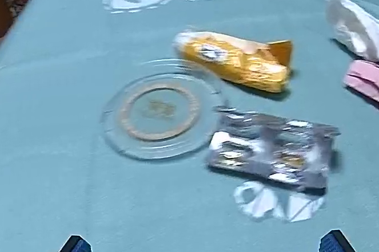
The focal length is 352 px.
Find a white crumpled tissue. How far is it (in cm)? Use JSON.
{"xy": [363, 30], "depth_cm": 23.9}
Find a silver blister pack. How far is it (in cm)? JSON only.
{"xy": [271, 150], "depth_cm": 20.9}
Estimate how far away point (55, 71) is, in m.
0.286
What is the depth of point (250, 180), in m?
0.200
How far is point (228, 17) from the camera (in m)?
0.320
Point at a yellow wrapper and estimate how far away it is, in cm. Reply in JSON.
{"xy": [240, 60], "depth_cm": 24.2}
